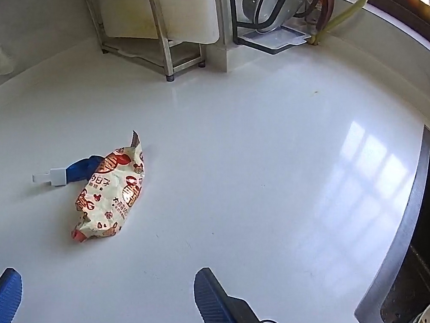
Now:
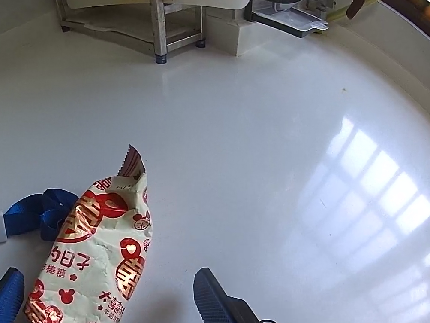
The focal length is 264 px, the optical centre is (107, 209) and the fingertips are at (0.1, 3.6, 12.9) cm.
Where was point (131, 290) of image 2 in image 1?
[130, 201]
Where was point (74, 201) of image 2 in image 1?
[104, 157]
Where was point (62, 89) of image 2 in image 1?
[102, 99]
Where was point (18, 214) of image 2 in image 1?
[74, 169]
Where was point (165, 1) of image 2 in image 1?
[169, 38]
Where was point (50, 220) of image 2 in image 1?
[92, 169]
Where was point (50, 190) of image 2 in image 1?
[93, 156]
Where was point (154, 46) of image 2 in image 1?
[164, 69]
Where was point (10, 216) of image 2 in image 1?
[69, 170]
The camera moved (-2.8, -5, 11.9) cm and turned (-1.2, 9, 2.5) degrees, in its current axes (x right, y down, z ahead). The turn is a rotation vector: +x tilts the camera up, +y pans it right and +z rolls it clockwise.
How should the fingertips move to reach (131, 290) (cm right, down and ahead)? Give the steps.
In image 1: (130, 201)
Lens distortion: small
Corrected for the turn = (130, 201) rotated by (1.2, -9, -2.5) degrees = (88, 195)
Shift in y = 195 − 290 = -95 px
Pixels from centre = 195 − 209 = -14 px
Depth = (focal length × move down − pixels from centre × move ahead) / shift = (264 × (-5) − (-14) × 11.9) / (-95) = (-1320 − (-166.6)) / (-95) = -1153.4 / (-95) = 12.1 cm
Right of the camera = (x − centre x) × depth / focal length = (131 − 107) × 12.1 / 264 = 1.1 cm
Down from the camera = (y − centre y) × depth / focal length = (290 − 209) × 12.1 / 264 = 3.7 cm
From the fingertips = (right, down, depth) − fingertips = (1.1, 3.7, 12.1) − (0.1, 3.6, 12.9) = (1.0, 0.1, -0.8) cm
Would closing now pinch that exact spot? yes
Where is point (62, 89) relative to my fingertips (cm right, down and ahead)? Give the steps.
In image 1: (102, 99)
Lens distortion: too large to triangulate
Depth by eye ≈ 24.3 cm
Right of the camera ≈ -4.6 cm
Down from the camera ≈ -12.0 cm
From the fingertips = (right, down, depth) − fingertips = (-4.6, -12.0, 24.3) − (0.1, 3.6, 12.9) = (-4.7, -15.6, 11.4) cm
Would closing now pinch that exact spot? no
